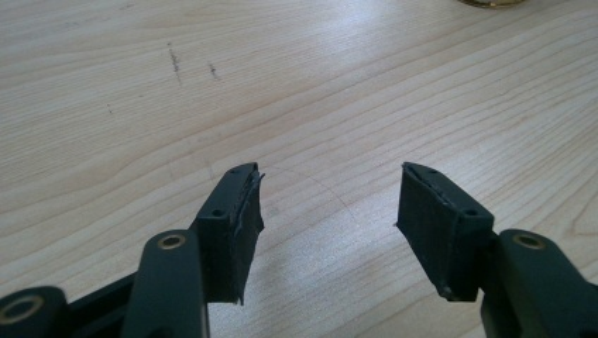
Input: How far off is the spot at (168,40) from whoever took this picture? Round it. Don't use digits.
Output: Twenty-one centimetres.
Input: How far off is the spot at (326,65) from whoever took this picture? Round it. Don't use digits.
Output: Nineteen centimetres.
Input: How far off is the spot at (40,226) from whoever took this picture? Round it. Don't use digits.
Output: Fourteen centimetres.
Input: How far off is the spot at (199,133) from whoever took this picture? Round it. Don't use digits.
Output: Seventeen centimetres.
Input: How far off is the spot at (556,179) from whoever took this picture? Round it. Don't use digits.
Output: Fifteen centimetres.
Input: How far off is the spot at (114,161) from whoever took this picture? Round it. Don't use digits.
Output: Sixteen centimetres.
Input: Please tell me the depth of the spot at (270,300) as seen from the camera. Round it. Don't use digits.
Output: Thirteen centimetres.
